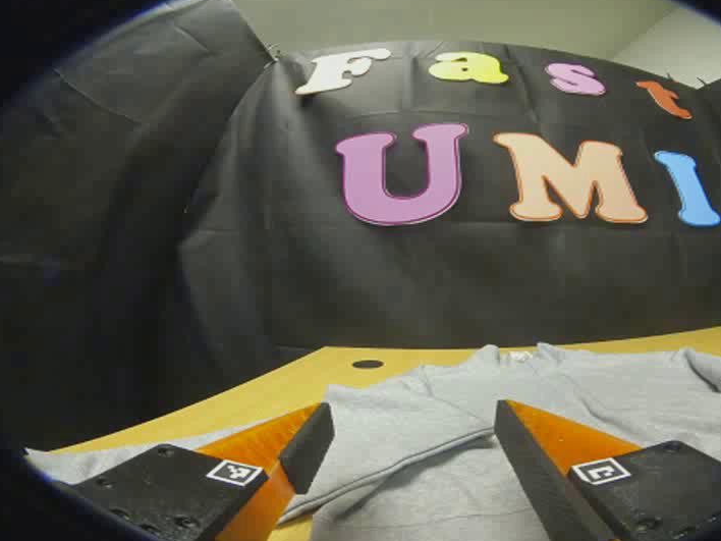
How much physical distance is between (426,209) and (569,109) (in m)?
0.515

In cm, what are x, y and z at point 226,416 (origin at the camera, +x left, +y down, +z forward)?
(15.1, 17.1, 29.7)

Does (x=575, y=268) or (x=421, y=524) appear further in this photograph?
(x=575, y=268)

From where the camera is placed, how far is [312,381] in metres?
0.449

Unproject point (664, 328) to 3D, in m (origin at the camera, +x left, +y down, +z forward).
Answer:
(-0.670, 0.143, 0.480)

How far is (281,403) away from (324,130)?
690 mm

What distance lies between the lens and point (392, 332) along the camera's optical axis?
663 mm

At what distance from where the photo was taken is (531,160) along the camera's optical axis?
61.6 cm

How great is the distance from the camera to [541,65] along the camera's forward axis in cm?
65.2

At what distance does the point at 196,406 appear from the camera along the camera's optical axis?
31.8 cm

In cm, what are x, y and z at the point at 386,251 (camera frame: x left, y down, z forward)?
(-5.4, -4.7, 68.6)

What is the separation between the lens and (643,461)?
0.048 meters

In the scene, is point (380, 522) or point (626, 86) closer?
point (380, 522)

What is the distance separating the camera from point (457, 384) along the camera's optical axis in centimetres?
37.4

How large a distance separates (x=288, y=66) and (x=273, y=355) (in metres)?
0.915

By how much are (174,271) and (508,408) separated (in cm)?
80.8

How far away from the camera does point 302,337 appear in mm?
714

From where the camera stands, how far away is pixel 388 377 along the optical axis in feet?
1.419

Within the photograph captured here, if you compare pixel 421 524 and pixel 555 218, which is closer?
pixel 421 524

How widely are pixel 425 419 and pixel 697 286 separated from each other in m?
0.726

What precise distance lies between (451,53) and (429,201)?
550 mm
